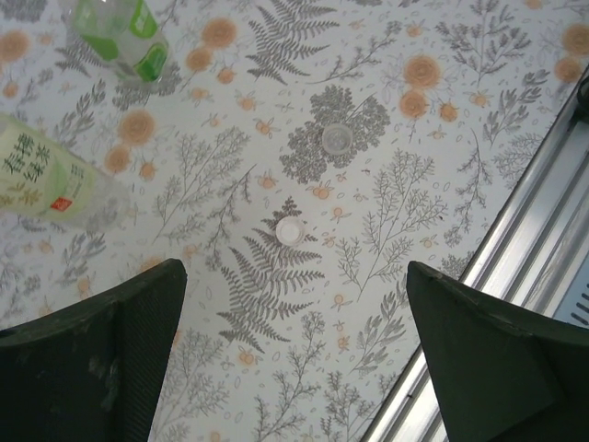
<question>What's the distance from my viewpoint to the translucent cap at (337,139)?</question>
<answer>Close to 38.1 cm.</answer>
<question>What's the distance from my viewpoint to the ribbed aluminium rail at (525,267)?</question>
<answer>Close to 36.0 cm.</answer>
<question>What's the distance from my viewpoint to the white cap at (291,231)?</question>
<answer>Close to 36.9 cm.</answer>
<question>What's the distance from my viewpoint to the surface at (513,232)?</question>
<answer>Close to 36.7 cm.</answer>
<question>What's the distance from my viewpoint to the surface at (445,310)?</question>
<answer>Close to 11.3 cm.</answer>
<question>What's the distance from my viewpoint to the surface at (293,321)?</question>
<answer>Close to 36.0 cm.</answer>
